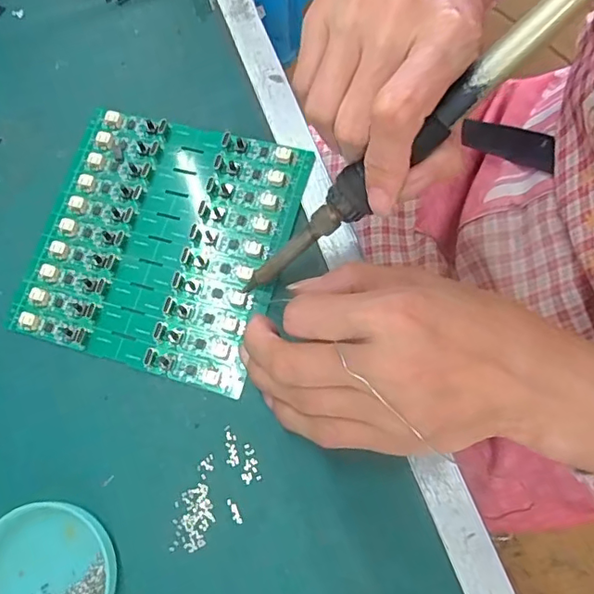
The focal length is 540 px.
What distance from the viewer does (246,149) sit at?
301 mm

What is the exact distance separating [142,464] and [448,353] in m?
0.151

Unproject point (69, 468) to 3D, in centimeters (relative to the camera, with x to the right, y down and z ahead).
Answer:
(-11.2, 8.4, 25.4)

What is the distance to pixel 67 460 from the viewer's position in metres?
0.255

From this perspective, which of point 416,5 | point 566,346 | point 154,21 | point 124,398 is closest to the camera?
point 416,5

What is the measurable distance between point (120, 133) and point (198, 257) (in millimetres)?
94

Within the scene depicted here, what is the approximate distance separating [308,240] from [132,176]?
0.116 m

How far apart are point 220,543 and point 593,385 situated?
17.5 cm

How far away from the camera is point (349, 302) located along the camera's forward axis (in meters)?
0.223

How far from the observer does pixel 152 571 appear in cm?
24.0

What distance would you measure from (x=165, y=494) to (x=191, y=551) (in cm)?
2.8

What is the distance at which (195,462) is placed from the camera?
25.5cm

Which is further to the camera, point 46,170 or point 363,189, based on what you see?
point 46,170

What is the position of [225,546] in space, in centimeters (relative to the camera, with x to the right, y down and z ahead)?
(-3.3, 11.4, 24.3)

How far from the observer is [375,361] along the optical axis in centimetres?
21.6

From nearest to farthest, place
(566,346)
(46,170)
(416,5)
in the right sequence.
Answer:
1. (416,5)
2. (566,346)
3. (46,170)

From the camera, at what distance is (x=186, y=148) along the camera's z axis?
304mm

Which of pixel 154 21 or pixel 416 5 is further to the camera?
pixel 154 21

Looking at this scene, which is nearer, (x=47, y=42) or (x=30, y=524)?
(x=30, y=524)

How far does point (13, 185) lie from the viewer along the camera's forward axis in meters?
0.306

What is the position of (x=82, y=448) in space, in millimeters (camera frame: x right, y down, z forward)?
(-107, 75, 256)

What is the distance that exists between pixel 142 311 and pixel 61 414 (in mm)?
66

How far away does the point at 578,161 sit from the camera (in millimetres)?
337
